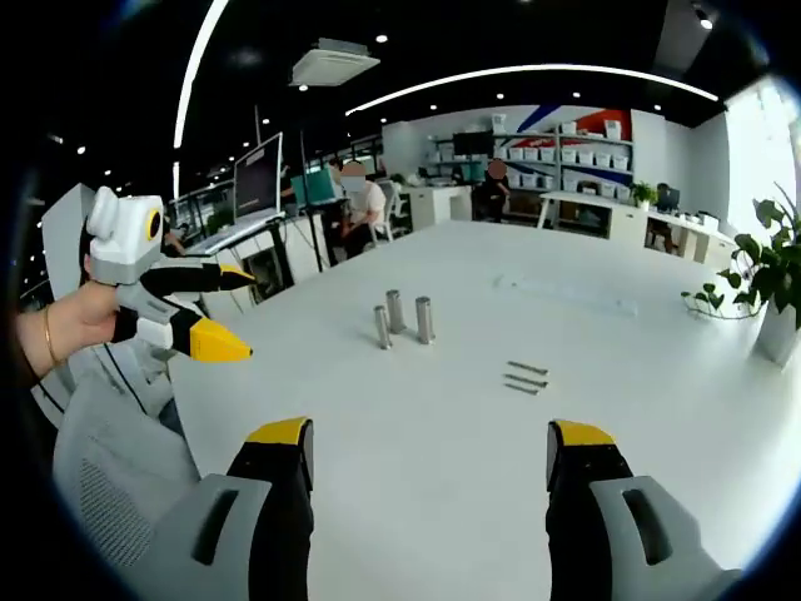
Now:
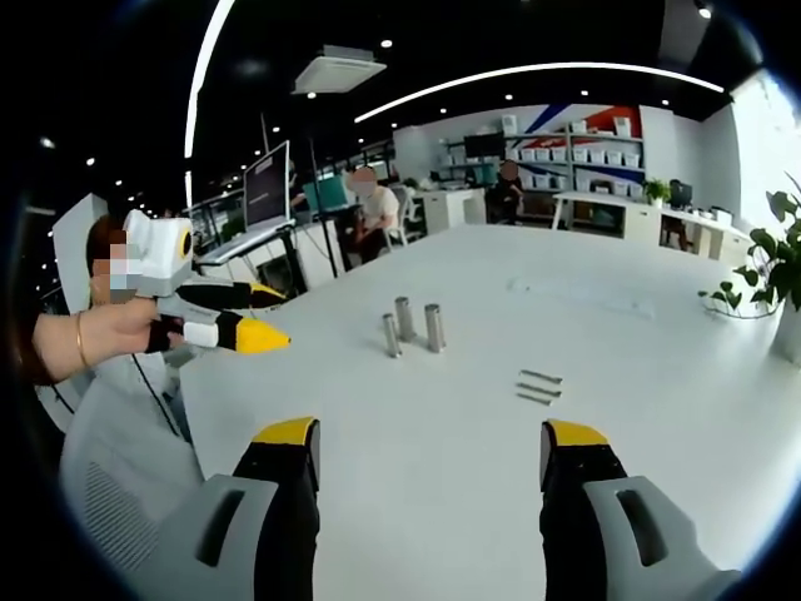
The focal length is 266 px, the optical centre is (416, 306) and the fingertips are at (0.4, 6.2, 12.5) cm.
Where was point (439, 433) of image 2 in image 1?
[431, 422]
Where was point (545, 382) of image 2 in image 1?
[531, 373]
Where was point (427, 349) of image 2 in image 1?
[417, 341]
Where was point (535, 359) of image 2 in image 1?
[521, 353]
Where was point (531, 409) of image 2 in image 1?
[519, 399]
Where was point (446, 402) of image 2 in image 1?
[436, 392]
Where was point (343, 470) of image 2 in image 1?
[337, 466]
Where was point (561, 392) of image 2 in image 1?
[547, 383]
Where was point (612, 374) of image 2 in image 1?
[597, 369]
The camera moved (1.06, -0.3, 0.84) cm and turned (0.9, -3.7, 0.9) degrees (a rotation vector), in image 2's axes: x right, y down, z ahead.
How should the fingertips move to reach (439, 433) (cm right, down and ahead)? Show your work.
Match in image 1: (431, 422)
Lens distortion: too large to triangulate
Estimated depth: about 23.8 cm
Right of the camera: about 2.3 cm
Down from the camera: about 12.5 cm
Offset = (right, down, depth) - fingertips = (2.3, 12.5, 23.8) - (0.4, 6.2, 12.5) = (1.9, 6.3, 11.3) cm
If I closed now, would that point be between the fingertips? no
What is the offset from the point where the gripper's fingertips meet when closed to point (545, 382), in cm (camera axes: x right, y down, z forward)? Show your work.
Match in image 1: (531, 373)
Lens distortion: too large to triangulate
Estimated depth: about 27.3 cm
Right of the camera: about 14.8 cm
Down from the camera: about 8.8 cm
Offset = (right, down, depth) - fingertips = (14.8, 8.8, 27.3) - (0.4, 6.2, 12.5) = (14.4, 2.6, 14.8) cm
If I closed now, would that point be between the fingertips? no
